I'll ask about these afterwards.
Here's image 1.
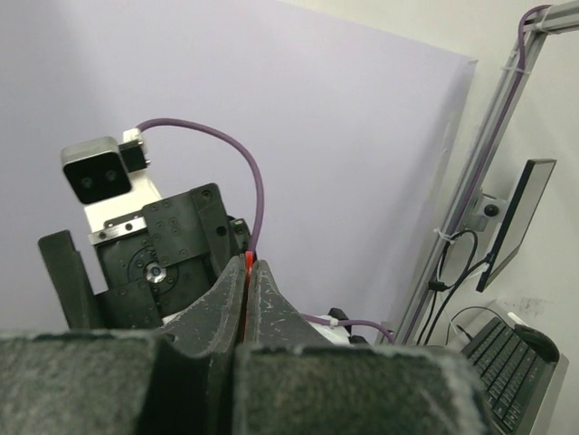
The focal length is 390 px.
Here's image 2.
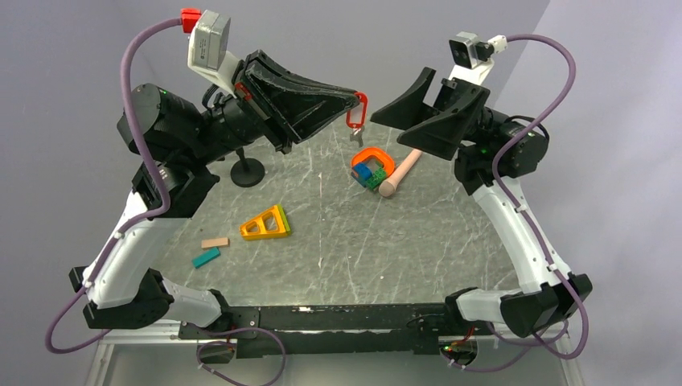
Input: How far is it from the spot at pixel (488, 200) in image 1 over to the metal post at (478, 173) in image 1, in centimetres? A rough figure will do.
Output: about 5 centimetres
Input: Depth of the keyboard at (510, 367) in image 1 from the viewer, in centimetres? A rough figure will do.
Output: about 75 centimetres
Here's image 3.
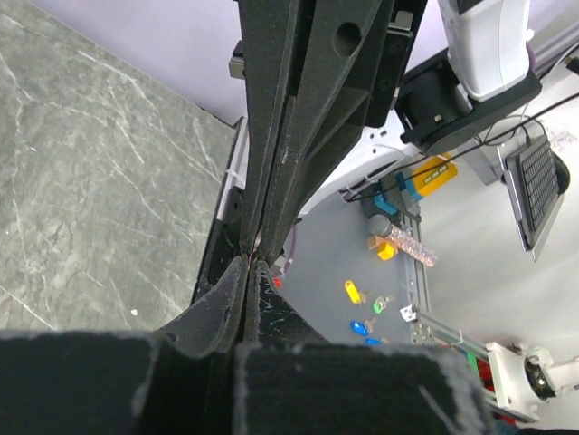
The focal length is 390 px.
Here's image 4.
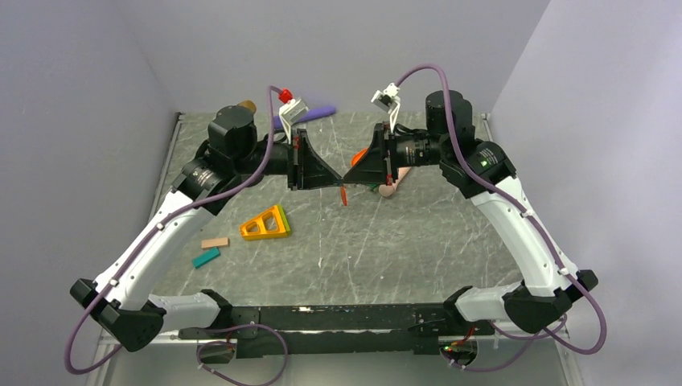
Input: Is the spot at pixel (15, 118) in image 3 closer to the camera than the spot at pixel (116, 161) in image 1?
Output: no
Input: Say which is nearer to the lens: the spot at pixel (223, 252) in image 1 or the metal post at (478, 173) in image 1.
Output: the spot at pixel (223, 252) in image 1
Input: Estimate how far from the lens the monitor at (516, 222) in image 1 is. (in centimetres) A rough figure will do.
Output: about 63 centimetres
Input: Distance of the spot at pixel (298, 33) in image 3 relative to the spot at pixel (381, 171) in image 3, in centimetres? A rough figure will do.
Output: about 76 centimetres
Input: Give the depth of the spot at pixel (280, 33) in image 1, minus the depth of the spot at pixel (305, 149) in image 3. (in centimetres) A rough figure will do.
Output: 56 centimetres
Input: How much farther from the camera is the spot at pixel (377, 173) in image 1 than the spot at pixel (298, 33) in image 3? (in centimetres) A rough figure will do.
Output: 67 centimetres
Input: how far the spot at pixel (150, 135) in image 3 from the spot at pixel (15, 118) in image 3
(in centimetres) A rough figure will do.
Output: about 20 centimetres
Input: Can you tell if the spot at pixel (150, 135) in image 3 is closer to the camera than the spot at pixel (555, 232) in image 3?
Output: yes
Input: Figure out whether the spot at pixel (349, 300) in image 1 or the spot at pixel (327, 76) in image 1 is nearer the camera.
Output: the spot at pixel (327, 76) in image 1
